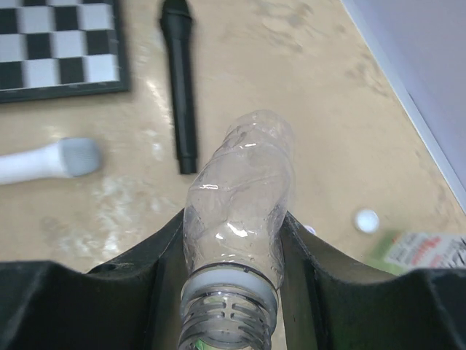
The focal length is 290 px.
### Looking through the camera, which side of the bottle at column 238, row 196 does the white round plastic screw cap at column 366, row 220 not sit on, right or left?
left

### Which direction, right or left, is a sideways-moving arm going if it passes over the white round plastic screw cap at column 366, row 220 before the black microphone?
left

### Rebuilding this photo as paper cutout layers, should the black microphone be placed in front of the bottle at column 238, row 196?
no

